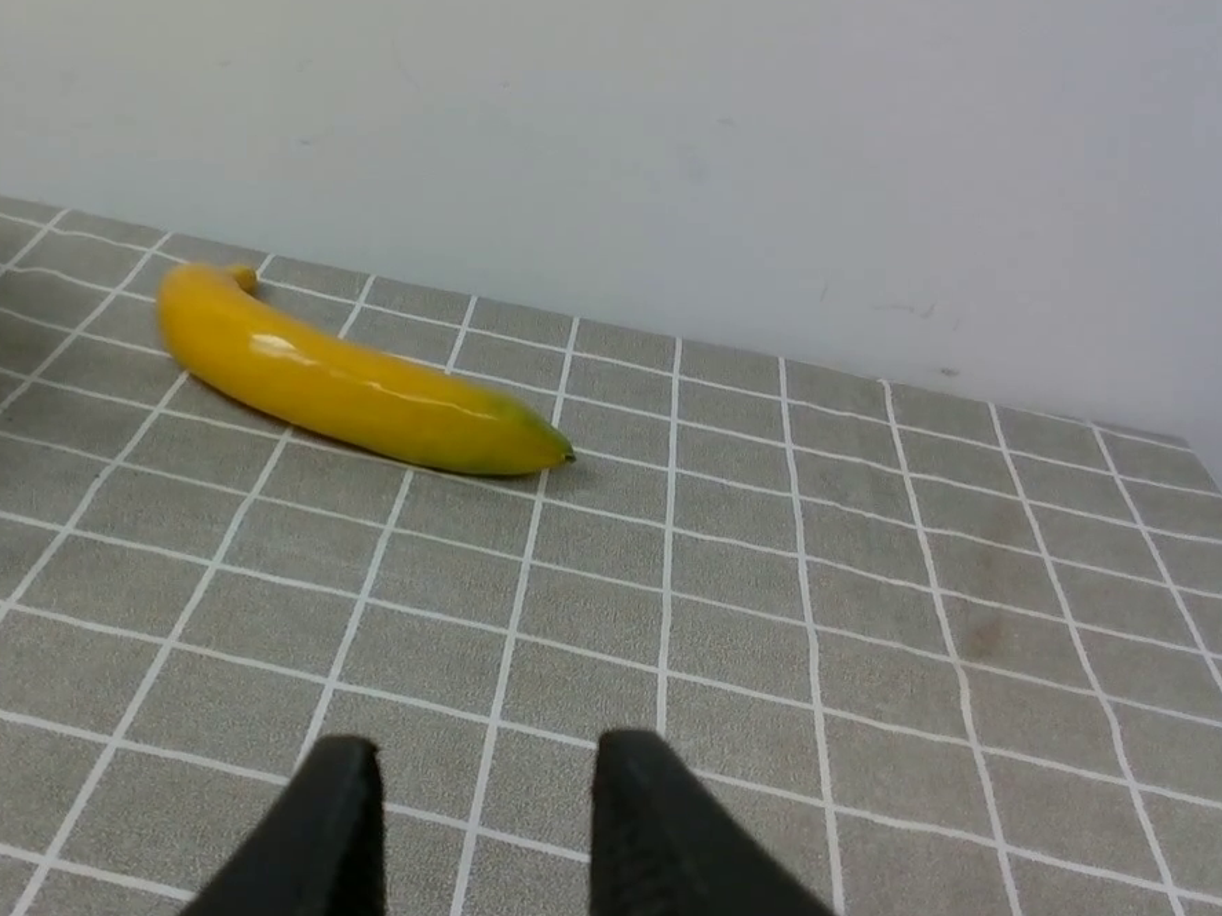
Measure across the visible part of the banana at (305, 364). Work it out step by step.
Actual span ≈ 16.7 cm
Edges: (159, 293), (526, 473)
Span in pixels = sqrt((526 - 159)^2 + (473 - 293)^2) = 409 px
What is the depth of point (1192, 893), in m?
0.346
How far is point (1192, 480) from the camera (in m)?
0.561
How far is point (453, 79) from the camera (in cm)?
55.4
